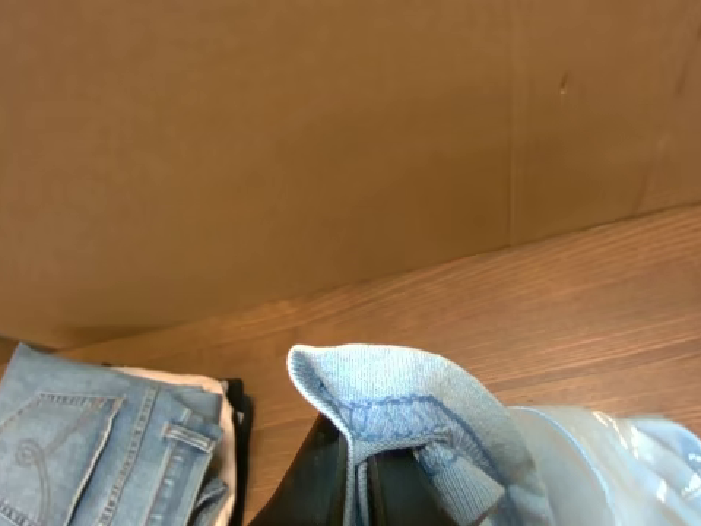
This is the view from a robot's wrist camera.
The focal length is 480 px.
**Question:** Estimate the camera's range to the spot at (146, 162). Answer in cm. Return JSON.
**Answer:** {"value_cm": 39.7}

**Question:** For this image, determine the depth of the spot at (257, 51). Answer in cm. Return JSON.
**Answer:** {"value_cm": 31.8}

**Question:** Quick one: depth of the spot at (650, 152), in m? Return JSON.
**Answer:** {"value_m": 0.454}

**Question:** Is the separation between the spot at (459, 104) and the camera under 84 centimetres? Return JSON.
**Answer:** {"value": true}

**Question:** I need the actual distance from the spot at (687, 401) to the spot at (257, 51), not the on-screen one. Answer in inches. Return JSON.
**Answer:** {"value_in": 19.3}

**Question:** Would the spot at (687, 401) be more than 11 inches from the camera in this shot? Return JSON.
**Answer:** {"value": true}

